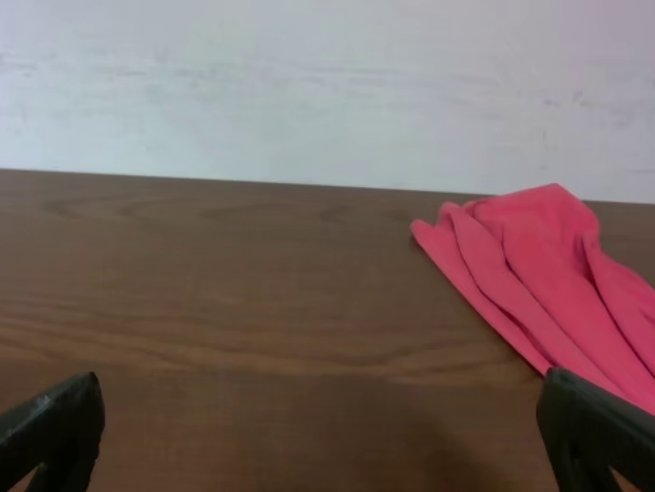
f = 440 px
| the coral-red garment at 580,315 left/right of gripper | right |
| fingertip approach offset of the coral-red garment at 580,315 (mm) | 242 |
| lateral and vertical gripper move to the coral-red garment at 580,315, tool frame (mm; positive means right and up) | (220, -137) |
